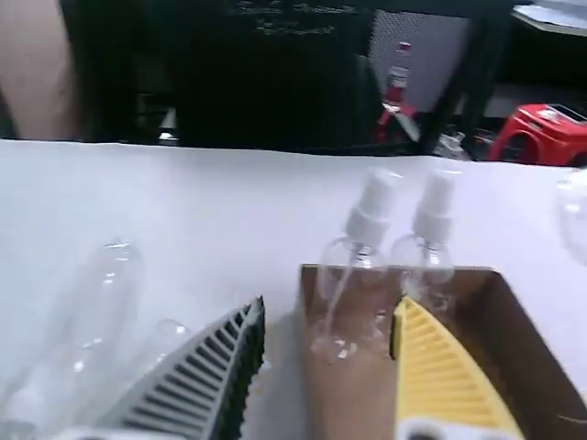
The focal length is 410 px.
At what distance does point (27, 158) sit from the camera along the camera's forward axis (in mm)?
444

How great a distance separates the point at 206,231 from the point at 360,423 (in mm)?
214

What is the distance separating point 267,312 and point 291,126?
0.394 meters

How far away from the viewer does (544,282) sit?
39.3 cm

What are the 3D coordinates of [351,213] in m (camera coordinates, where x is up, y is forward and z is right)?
(0.005, 0.233, 0.032)

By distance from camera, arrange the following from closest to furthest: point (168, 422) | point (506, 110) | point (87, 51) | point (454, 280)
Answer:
point (168, 422) < point (454, 280) < point (87, 51) < point (506, 110)

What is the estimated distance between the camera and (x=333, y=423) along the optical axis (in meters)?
0.263

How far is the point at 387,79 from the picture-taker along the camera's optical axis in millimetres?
604

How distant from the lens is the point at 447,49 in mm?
565

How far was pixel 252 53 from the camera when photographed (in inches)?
22.52

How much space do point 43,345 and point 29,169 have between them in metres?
0.227

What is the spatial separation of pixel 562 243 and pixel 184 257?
0.391 meters

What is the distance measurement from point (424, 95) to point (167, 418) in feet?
2.068

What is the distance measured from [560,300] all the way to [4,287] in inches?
18.37

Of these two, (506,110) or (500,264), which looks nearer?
(500,264)

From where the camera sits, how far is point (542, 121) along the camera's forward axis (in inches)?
60.26

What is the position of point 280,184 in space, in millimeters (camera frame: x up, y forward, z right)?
(41, 464, -17)

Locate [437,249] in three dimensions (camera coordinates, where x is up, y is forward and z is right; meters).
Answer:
(-0.018, 0.262, 0.090)

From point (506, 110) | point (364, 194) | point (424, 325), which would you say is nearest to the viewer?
point (424, 325)

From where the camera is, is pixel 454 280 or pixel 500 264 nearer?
pixel 454 280

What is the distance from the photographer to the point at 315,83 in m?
0.603

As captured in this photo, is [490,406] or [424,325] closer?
[490,406]

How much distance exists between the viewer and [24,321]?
0.963ft
